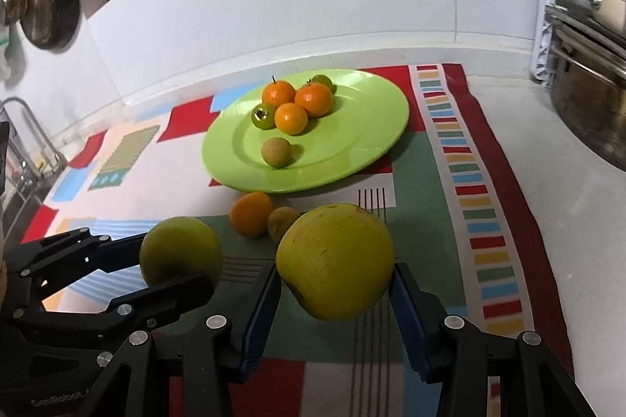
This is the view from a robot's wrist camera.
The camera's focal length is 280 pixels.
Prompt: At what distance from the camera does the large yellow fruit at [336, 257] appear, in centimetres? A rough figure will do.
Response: Looks like 10 centimetres.

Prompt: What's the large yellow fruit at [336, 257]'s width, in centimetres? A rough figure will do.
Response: roughly 4 centimetres

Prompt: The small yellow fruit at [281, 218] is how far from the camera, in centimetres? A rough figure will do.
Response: It's roughly 18 centimetres from the lens.

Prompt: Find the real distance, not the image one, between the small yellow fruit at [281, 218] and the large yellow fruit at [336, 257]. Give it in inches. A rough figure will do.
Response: It comes to 4 inches.

